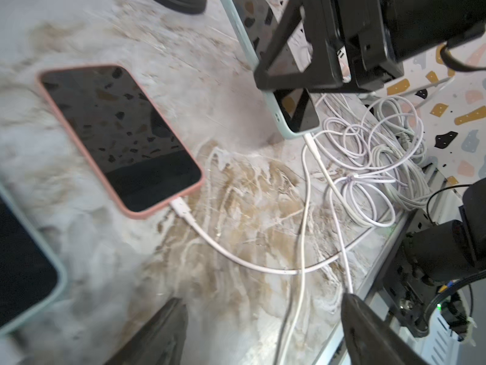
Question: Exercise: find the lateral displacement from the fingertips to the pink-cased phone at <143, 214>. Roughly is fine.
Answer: Approximately 94 mm left.

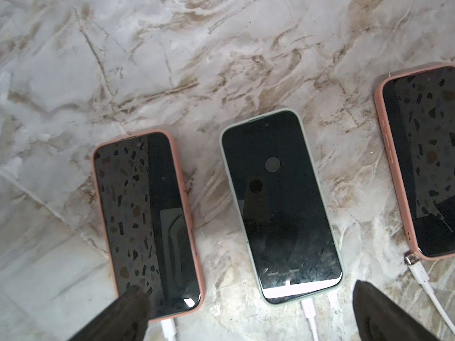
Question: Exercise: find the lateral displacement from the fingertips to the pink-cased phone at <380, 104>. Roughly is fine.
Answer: Approximately 113 mm right.

